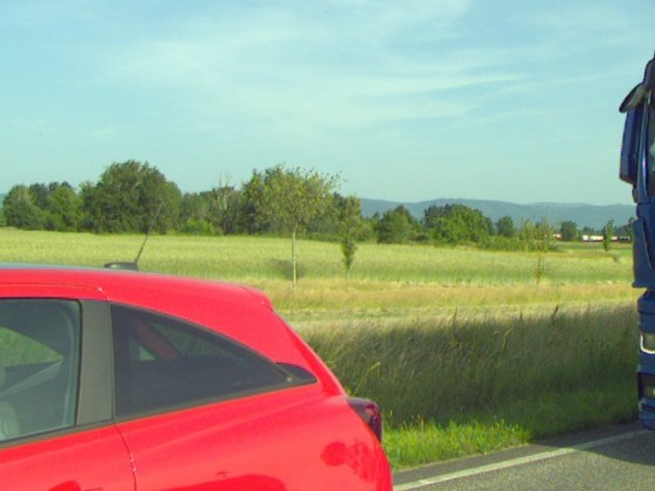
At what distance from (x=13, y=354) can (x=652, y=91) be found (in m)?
6.48

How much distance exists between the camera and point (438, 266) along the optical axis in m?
58.6

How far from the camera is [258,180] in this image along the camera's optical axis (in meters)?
32.9

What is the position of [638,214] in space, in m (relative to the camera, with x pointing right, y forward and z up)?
(2.50, 7.98, 0.24)

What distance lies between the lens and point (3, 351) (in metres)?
2.87

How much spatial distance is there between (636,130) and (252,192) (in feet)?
83.5

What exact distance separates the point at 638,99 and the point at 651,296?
1606 mm

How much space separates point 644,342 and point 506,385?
4.26m

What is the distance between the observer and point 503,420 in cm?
883

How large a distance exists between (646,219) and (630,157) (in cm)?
67

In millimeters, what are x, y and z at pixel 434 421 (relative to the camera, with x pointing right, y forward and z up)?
(1098, 10163, -1762)

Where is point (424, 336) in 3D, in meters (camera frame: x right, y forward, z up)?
(1.68, 17.10, -1.53)

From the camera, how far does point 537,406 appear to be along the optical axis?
10.6 m

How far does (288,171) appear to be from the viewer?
32.7 meters

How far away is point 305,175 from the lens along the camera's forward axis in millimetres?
32712

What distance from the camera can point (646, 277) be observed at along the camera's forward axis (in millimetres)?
7855

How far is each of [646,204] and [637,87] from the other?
901mm

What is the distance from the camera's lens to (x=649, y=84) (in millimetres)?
7818
